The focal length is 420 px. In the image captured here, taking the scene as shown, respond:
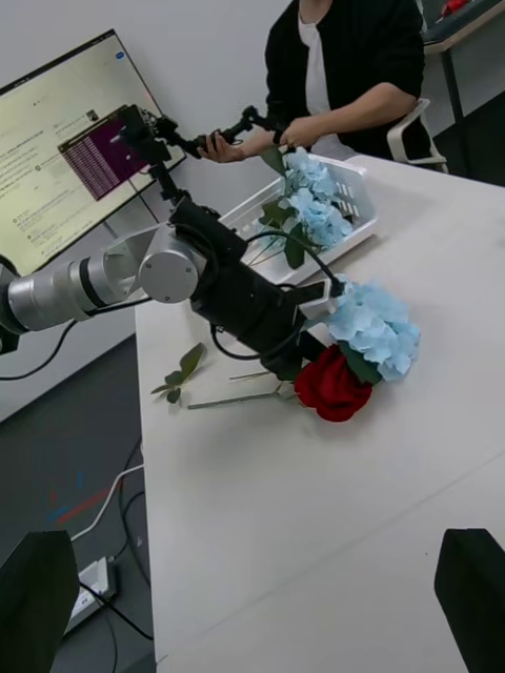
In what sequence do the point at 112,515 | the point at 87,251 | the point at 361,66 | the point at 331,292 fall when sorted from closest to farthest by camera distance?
the point at 331,292
the point at 361,66
the point at 112,515
the point at 87,251

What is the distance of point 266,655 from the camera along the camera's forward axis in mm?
365

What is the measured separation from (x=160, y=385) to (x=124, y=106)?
180.0 cm

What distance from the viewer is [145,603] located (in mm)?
1335

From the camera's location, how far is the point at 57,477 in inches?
83.13

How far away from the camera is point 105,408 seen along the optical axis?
7.779ft

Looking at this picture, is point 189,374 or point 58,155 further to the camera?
point 58,155

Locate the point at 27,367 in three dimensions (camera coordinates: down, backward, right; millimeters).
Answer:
(195, -2715, -1448)

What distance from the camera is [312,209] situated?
0.731 metres

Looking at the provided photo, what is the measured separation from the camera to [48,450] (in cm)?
235.0

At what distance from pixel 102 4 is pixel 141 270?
2.178 meters

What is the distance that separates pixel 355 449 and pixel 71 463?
2.043 metres

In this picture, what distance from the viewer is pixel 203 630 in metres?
0.409

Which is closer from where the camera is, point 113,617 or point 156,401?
point 156,401

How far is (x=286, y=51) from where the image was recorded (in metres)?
1.283

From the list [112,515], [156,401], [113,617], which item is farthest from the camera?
[112,515]

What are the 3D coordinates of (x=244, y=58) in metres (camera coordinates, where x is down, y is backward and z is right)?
(-1.505, -2.201, -0.014)

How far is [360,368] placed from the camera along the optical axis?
47.9 cm

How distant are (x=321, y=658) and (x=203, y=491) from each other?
238 mm

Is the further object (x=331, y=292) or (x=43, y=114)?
(x=43, y=114)

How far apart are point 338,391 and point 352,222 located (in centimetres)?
46.3

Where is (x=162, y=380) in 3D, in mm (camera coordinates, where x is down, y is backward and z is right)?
(80, -784, -160)

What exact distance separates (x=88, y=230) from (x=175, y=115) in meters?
0.821
